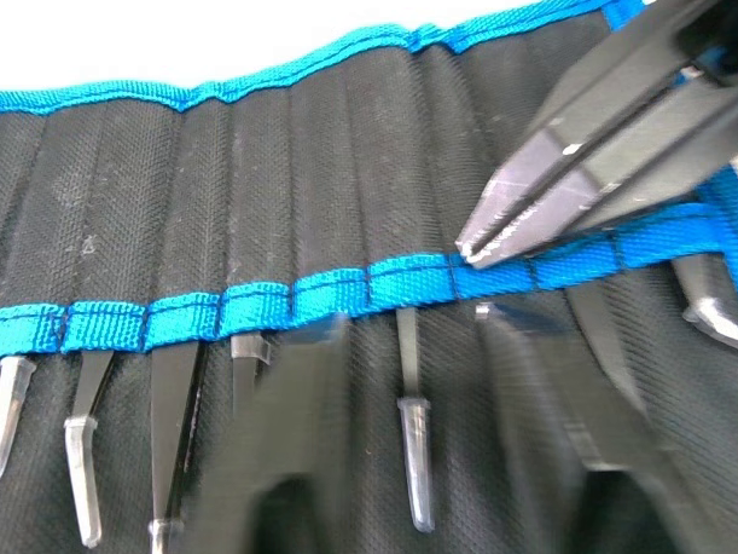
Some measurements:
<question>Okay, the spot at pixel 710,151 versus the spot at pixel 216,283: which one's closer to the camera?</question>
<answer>The spot at pixel 710,151.</answer>
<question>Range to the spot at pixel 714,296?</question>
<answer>0.097 m.</answer>
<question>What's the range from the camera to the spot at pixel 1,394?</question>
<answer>0.101 m.</answer>
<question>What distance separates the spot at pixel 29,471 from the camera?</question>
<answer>0.095 m.</answer>
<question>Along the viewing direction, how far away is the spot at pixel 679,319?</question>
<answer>0.098 m.</answer>
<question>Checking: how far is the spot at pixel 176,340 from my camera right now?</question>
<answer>0.099 m.</answer>
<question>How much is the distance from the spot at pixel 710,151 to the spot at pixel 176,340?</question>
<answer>0.108 m.</answer>
